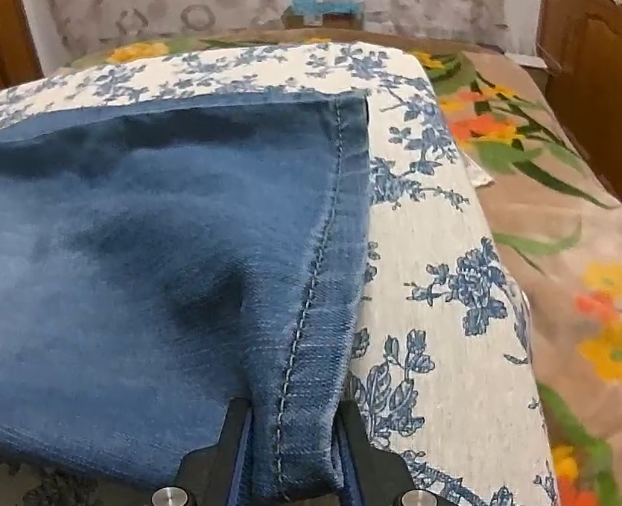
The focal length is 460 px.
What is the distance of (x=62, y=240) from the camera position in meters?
0.199

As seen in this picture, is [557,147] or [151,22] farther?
[151,22]

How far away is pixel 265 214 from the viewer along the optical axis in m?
0.173

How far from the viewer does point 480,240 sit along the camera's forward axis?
20.1cm

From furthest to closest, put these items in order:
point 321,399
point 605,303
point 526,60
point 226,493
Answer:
1. point 526,60
2. point 605,303
3. point 321,399
4. point 226,493

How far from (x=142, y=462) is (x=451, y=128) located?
846 millimetres

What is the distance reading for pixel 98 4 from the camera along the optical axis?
1.820 metres

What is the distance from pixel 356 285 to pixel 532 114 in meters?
0.945

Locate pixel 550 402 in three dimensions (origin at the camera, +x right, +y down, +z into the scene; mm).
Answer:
(248, 147, 408)

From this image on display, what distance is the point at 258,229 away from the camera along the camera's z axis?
0.539 ft

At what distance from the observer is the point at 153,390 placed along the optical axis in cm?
13.9

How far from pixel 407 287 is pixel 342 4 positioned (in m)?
1.913

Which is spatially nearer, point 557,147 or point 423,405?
point 423,405

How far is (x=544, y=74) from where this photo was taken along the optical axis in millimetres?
1780

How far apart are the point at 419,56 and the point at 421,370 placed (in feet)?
3.977

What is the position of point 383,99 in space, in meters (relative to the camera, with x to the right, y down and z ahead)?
(0.052, -0.109, 0.312)

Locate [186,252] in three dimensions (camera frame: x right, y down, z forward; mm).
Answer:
(-46, -1, 166)

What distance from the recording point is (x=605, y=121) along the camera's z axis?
1.352 m

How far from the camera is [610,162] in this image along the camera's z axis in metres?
1.347

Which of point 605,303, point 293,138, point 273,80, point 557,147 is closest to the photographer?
point 293,138

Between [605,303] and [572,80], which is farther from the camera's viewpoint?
[572,80]

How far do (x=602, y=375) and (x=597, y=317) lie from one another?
0.261 feet

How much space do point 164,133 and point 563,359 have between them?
449mm
